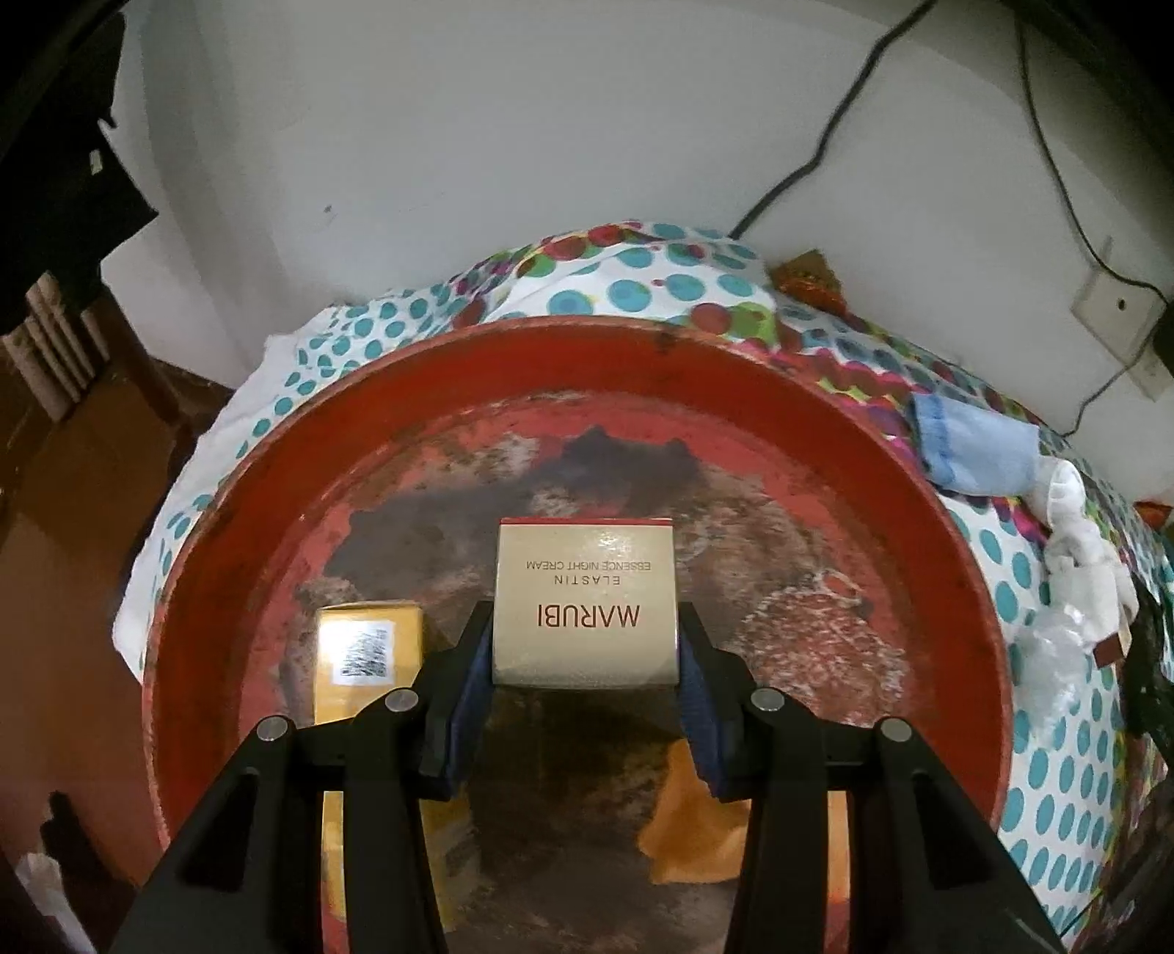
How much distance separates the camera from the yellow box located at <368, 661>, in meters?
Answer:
0.102 meters
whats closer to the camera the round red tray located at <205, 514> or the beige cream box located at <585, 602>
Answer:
the beige cream box
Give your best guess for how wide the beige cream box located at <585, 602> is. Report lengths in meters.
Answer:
0.045 meters
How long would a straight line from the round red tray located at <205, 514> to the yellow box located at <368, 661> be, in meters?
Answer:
0.101 meters
